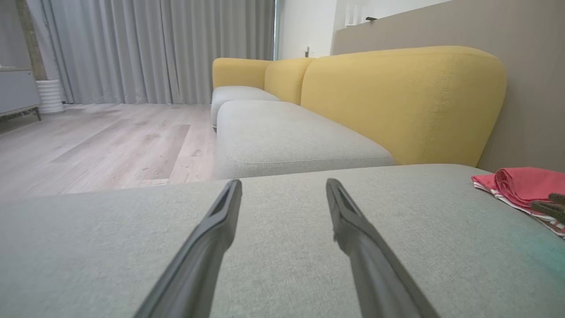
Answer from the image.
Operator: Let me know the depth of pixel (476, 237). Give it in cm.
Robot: 26 centimeters
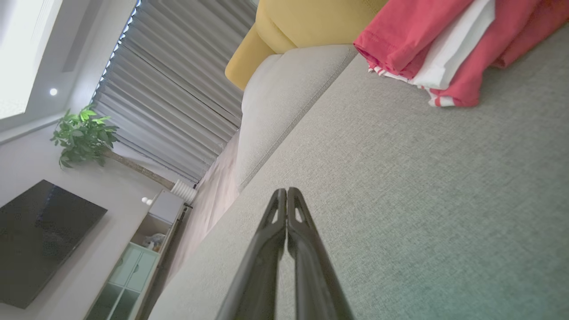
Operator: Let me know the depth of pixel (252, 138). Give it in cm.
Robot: 72 centimeters
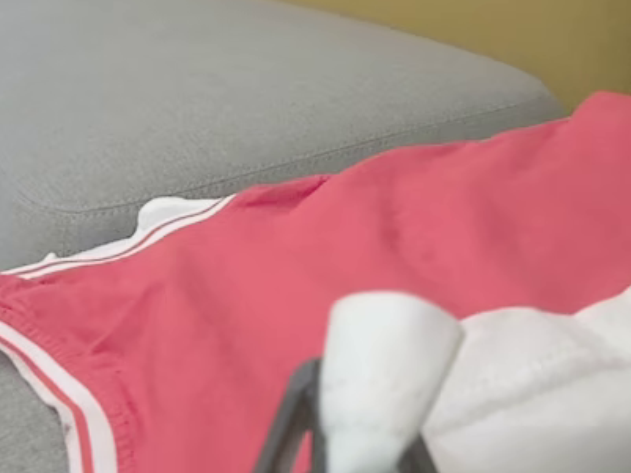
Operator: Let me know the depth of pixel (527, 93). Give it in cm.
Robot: 76 centimeters
